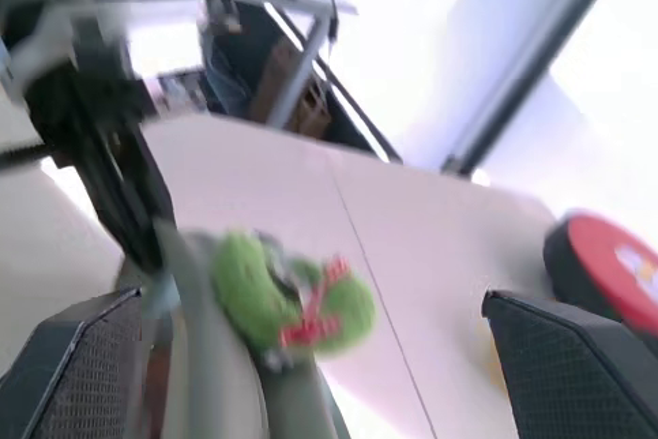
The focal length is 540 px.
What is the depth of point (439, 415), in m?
0.437
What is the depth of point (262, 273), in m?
0.200
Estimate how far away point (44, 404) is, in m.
0.063
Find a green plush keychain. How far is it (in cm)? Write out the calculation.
Location: (297, 308)
Edges: (214, 284), (368, 332)
Apparent span = sqrt((368 - 214)^2 + (332 - 284)^2) = 161 px
Actual span: about 6.0 cm
Distance = focal length * actual span / apparent span = 540 * 6.0 / 161 = 20.1 cm
